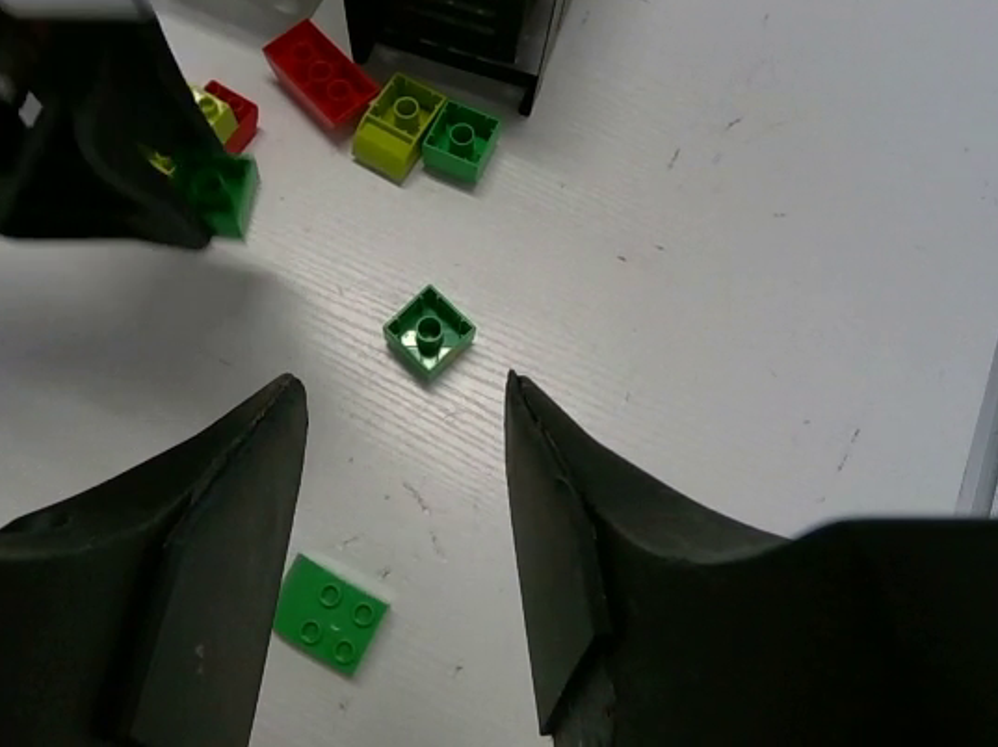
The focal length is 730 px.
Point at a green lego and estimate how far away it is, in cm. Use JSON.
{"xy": [329, 617], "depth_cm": 30.6}
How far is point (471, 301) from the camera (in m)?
0.373
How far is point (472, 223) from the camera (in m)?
0.388
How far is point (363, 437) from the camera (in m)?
0.350
